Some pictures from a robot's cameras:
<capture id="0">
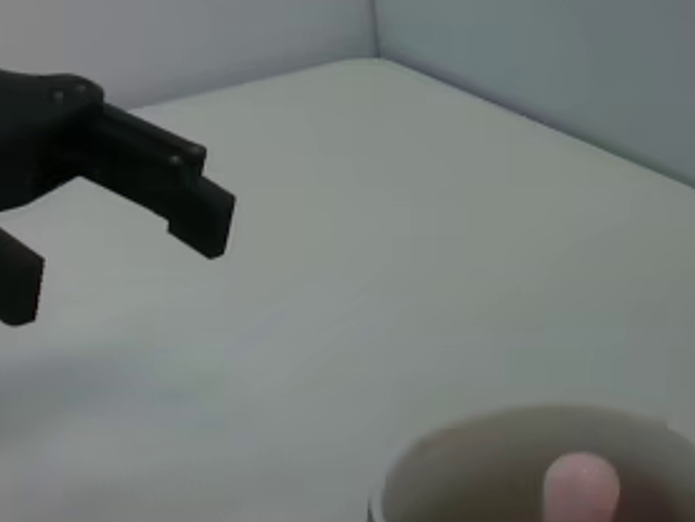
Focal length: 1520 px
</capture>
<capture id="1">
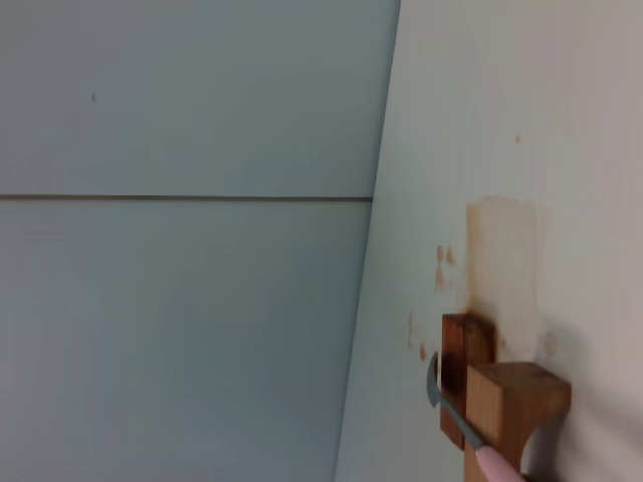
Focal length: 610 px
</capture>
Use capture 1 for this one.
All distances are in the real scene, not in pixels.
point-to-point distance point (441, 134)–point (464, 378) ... 15.1 centimeters
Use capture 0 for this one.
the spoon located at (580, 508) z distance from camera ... 34.6 centimeters
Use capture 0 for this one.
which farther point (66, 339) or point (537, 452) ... point (66, 339)
